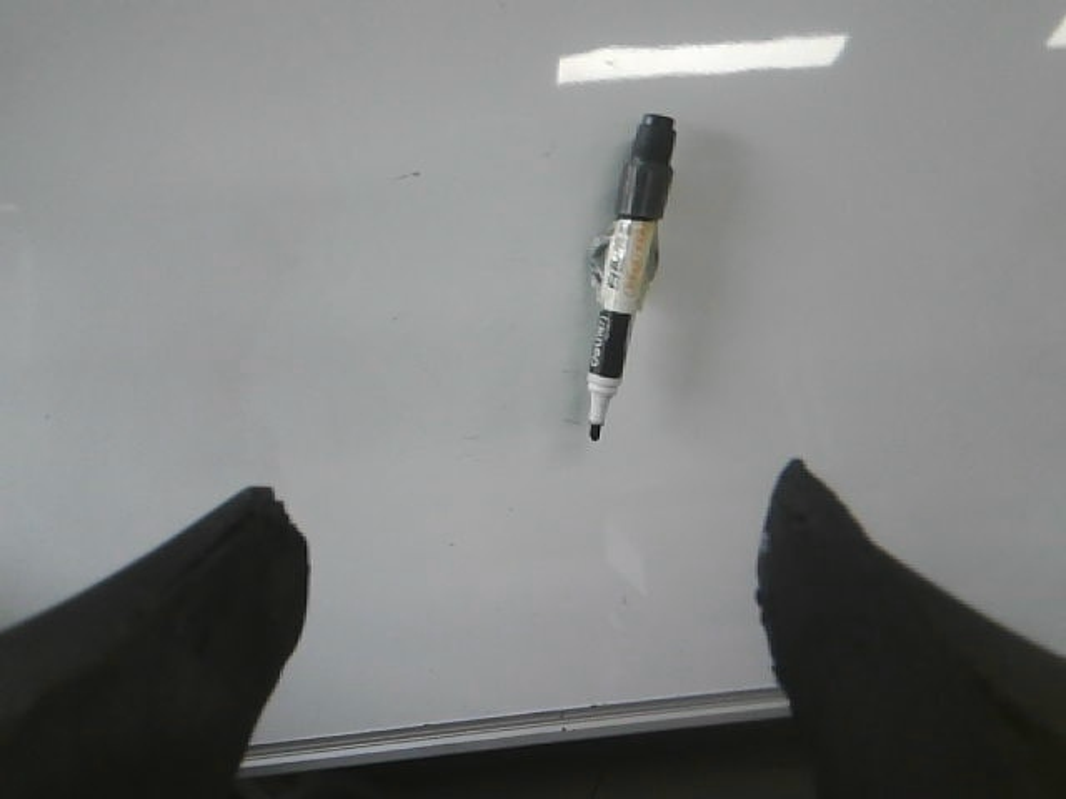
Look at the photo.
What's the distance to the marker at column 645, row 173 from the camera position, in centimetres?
approx. 32.4cm
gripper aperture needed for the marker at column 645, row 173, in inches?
approx. 0.8in
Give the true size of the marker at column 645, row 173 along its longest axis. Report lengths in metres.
approx. 0.136m
